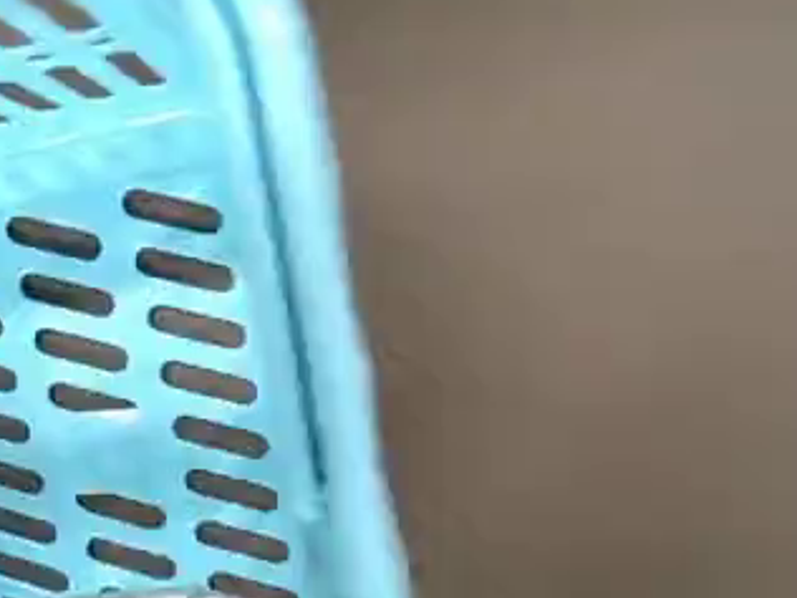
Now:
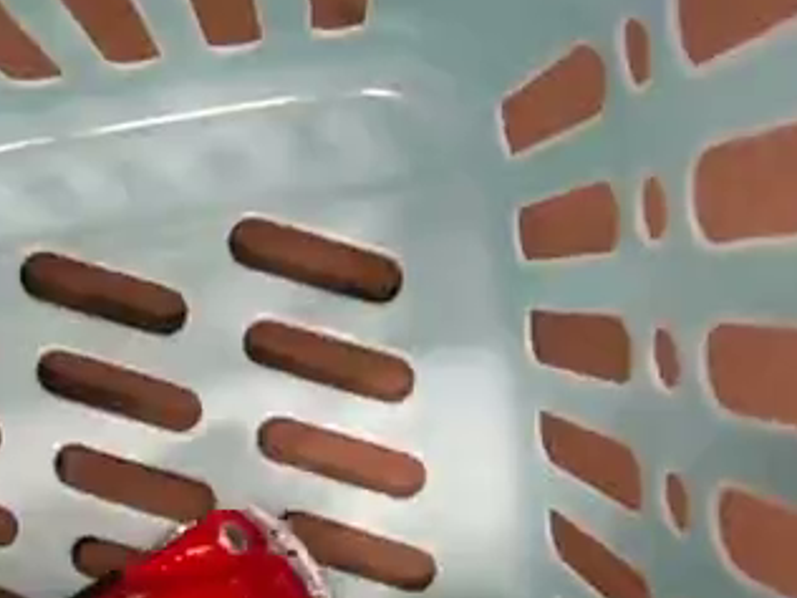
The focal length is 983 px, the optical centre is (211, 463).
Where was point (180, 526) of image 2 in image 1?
[110, 374]
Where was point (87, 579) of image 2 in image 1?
[59, 409]
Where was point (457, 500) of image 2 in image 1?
[263, 346]
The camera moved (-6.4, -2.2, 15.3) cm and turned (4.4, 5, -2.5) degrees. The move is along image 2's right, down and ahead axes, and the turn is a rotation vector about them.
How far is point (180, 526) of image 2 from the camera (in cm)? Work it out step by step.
In image 1: (110, 374)
Lens distortion: small
Corrected for the turn = (110, 374) rotated by (-4.4, -5, 2.5) degrees = (25, 443)
Shift in x = 25 - 180 = -155 px
Pixels from centre = 25 - 211 = -186 px
Depth = (focal length * move right - pixels from centre * move ahead) / shift = (983 * (-6.4) - (-186) * 15.3) / (-155) = (-6291.2 - (-2845.8)) / (-155) = -3445.4 / (-155) = 22.2 cm
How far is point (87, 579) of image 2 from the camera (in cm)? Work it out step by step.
In image 1: (59, 409)
Lens distortion: small
Corrected for the turn = (59, 409) rotated by (-4.4, -5, 2.5) degrees = (-29, 476)
Shift in x = -29 - 87 = -116 px
Pixels from centre = -29 - 211 = -240 px
Depth = (focal length * move right - pixels from centre * move ahead) / shift = (983 * (-6.4) - (-240) * 15.3) / (-116) = (-6291.2 - (-3672)) / (-116) = -2619.2 / (-116) = 22.6 cm
